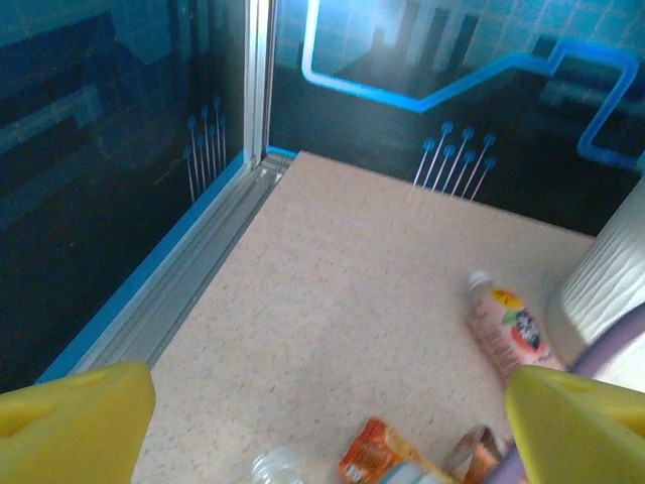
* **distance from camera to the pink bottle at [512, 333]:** 459 mm
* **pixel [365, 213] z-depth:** 671 mm
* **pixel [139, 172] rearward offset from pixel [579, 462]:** 404 mm
